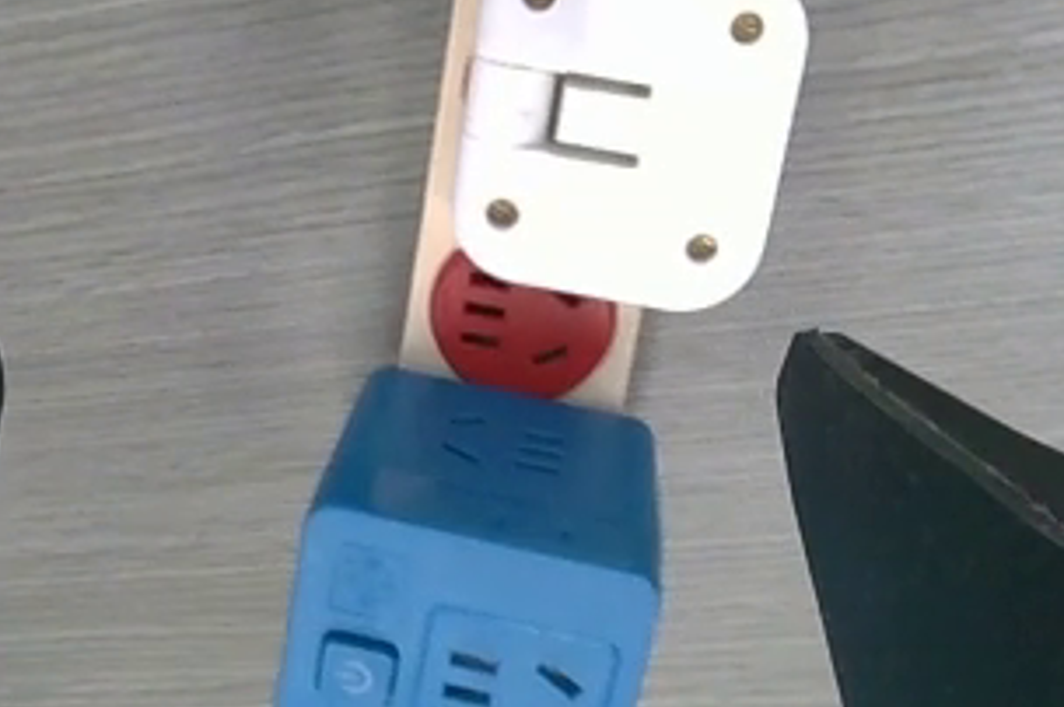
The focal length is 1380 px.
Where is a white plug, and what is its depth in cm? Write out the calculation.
Location: (631, 117)
Edge pixels: (467, 87), (784, 143)
Size in pixels = √((784 - 467)² + (143 - 87)²) = 322 px
True size ≈ 5.6 cm
Depth = focal length × true size / size in pixels = 1380 × 5.6 / 322 = 24.0 cm
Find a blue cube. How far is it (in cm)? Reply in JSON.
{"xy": [470, 617], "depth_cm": 22.1}
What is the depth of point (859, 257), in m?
0.287
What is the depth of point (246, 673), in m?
0.339
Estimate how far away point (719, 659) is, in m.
0.316
